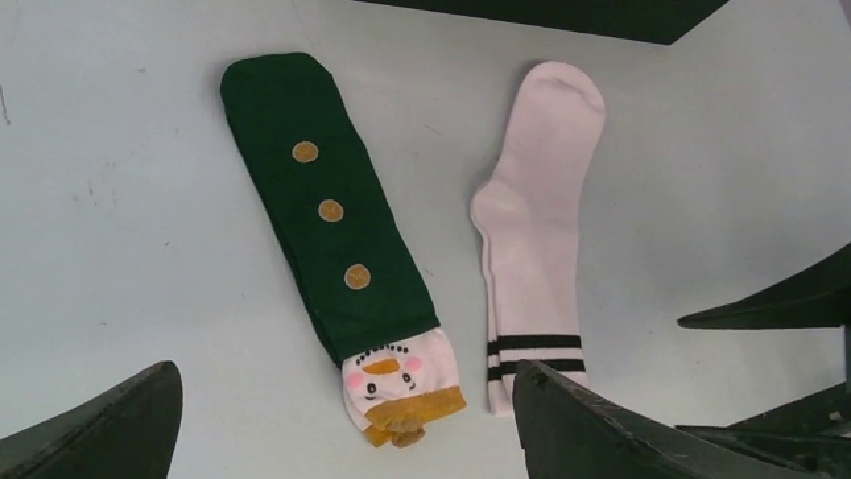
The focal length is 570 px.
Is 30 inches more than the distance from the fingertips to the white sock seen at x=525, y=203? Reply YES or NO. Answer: YES
